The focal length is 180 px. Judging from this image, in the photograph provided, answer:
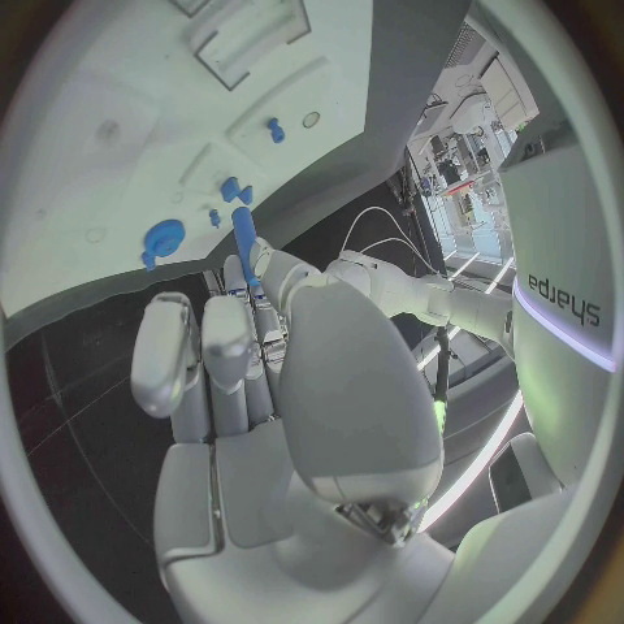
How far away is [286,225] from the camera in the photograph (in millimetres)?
517

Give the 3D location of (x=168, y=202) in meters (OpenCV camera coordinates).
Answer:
(-0.163, -0.104, 0.155)

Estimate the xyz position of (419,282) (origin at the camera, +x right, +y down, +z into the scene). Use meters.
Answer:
(0.305, -0.061, 0.408)

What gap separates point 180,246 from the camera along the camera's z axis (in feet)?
0.833

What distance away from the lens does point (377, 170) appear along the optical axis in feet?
1.431

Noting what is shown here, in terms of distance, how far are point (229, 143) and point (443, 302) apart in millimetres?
529

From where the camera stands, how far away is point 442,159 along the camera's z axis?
190.5 cm

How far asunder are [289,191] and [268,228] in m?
0.145

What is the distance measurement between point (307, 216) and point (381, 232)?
30.9cm

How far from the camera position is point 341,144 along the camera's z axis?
24.5 centimetres

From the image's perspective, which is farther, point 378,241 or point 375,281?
point 378,241

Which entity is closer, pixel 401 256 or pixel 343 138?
pixel 343 138

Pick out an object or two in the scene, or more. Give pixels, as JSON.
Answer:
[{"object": "blue peg", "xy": [245, 242]}]

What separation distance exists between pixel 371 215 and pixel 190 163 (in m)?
0.659

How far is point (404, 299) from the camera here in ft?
1.264

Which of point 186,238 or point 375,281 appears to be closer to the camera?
point 186,238

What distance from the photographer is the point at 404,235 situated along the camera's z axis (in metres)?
0.594

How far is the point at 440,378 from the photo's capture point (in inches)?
19.55
